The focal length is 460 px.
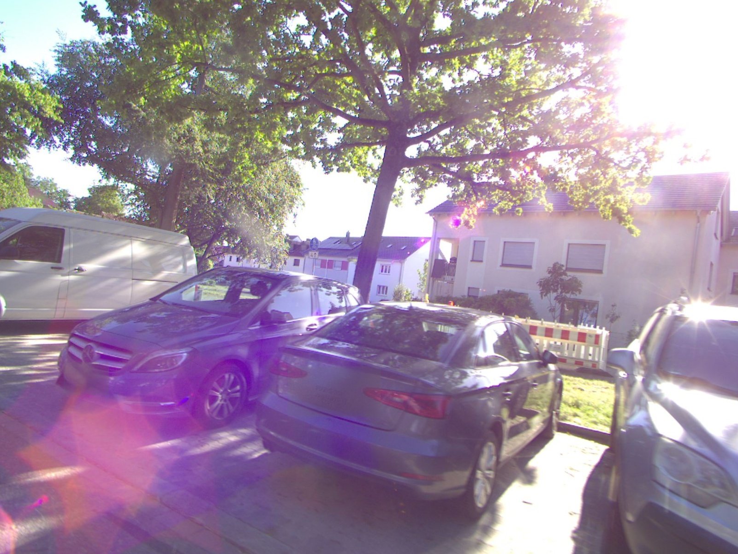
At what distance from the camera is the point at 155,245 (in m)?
9.40

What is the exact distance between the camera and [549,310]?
25549mm

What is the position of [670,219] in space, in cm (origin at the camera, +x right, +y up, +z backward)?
(1444, 267, -2235)

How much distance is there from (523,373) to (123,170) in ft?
71.1

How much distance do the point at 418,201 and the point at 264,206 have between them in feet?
51.0

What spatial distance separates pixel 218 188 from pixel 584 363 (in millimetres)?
19440

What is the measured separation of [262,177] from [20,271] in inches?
773

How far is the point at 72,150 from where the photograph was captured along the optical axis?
74.4 feet

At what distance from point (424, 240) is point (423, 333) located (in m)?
56.8

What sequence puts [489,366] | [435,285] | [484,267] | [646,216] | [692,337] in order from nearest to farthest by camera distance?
[489,366] → [692,337] → [646,216] → [484,267] → [435,285]

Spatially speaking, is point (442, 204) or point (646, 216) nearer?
point (646, 216)

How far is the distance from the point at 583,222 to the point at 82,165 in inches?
1042

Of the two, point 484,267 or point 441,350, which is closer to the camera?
point 441,350

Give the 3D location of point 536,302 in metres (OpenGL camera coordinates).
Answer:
(9.46, -1.40, -25.99)

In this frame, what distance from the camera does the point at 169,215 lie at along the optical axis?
25.4m

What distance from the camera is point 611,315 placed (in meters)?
23.5

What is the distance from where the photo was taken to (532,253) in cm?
2660

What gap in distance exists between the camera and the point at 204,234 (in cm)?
3804

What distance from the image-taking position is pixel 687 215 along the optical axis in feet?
72.0

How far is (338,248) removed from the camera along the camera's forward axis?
218 ft

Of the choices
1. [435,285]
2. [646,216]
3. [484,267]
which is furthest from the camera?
[435,285]

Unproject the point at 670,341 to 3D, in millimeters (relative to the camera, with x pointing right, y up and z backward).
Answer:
(2270, -472, -3482)

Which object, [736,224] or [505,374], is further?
[736,224]
